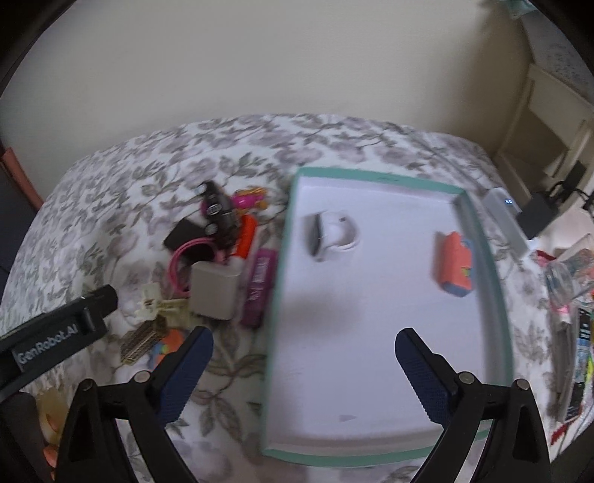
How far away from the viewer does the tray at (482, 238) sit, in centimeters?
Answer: 21.2
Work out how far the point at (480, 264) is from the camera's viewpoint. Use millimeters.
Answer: 210
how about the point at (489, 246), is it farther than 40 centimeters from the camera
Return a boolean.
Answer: false
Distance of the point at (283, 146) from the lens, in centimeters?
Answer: 35.5
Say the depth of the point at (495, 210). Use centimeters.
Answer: 25.5
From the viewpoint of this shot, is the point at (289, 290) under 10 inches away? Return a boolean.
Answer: true
